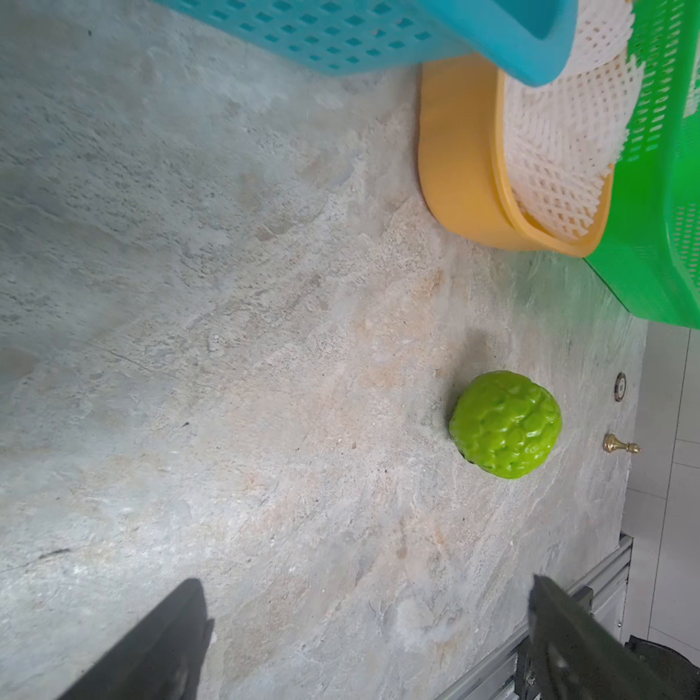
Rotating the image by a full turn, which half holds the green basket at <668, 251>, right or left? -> right
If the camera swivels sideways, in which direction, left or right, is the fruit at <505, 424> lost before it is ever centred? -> left
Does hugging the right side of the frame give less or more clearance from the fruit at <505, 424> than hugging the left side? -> less
